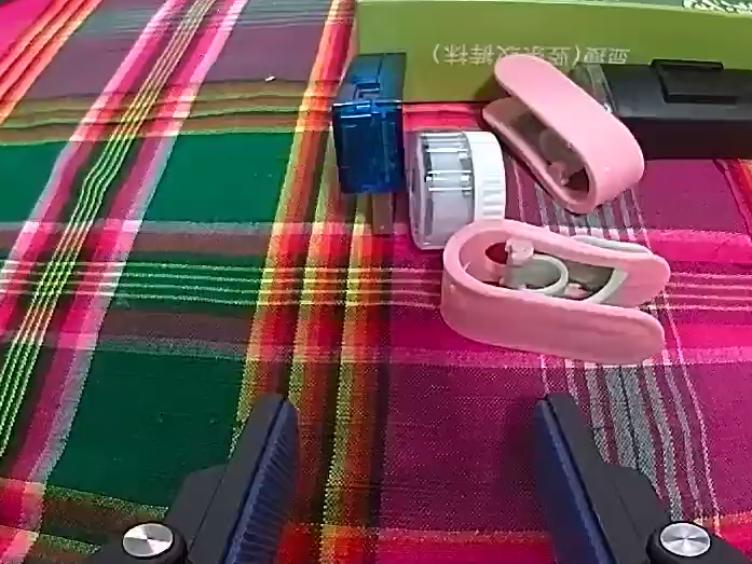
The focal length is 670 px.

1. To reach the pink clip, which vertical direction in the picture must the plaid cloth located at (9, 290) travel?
Up.
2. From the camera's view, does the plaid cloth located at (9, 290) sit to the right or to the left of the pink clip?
Left.
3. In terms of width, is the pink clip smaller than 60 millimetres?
Yes.
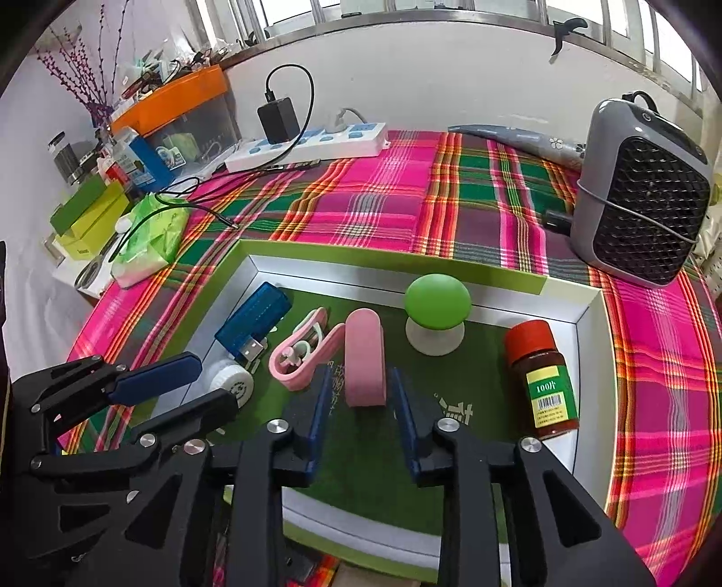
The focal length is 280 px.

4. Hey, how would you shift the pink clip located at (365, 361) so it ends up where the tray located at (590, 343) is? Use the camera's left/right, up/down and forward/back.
Right by 124 millimetres, up by 5 millimetres and back by 15 millimetres.
